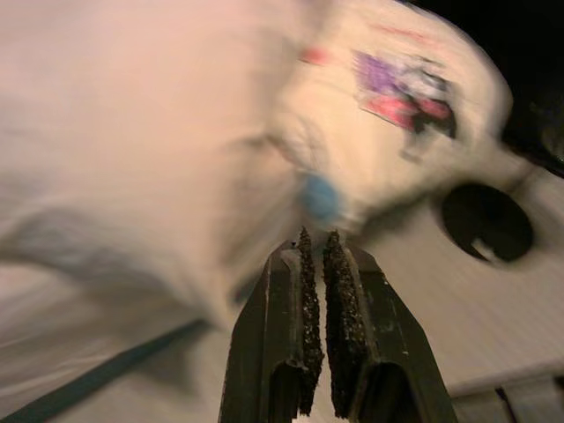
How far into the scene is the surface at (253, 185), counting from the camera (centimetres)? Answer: 45.5
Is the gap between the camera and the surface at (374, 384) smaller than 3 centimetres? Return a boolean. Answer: false
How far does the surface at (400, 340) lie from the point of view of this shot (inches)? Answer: 2.8
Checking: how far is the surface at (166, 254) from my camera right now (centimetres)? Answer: 36.9
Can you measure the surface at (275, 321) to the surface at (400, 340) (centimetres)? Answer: 2.5
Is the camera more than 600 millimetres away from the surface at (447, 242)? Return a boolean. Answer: true
